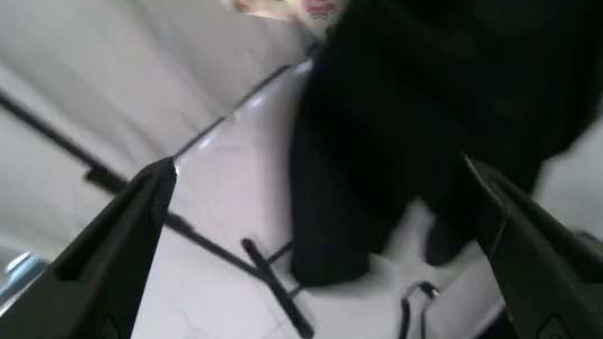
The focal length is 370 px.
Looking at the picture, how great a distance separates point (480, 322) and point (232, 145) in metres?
1.145

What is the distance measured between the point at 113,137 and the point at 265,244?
2.458ft

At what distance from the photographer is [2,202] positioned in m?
1.285

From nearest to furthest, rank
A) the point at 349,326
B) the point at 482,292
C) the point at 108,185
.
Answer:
the point at 108,185 < the point at 482,292 < the point at 349,326

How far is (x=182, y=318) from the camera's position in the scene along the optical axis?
1224mm

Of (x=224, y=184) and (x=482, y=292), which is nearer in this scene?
(x=482, y=292)

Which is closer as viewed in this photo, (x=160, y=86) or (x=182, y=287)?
(x=182, y=287)

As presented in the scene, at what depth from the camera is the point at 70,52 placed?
120.0 centimetres

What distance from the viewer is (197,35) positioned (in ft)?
4.688

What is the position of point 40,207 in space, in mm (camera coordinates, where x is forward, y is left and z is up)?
(1396, 1038, -152)

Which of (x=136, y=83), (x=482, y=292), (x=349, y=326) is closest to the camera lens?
(x=482, y=292)

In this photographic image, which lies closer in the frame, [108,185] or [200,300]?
[108,185]

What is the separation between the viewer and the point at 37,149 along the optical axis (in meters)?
1.280

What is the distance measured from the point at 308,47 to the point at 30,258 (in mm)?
1521

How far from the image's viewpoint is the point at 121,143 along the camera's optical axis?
1453 millimetres

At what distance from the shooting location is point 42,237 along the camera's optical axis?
55.41 inches

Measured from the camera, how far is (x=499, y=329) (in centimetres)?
71.2

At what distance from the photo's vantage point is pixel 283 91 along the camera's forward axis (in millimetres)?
1646

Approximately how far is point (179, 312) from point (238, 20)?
1135 millimetres

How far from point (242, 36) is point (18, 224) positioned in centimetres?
115.4

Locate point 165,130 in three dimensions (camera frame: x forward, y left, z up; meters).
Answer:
(1.564, 0.589, 0.170)

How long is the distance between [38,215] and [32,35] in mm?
698

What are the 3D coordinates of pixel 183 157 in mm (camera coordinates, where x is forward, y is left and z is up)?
(1623, 529, 55)
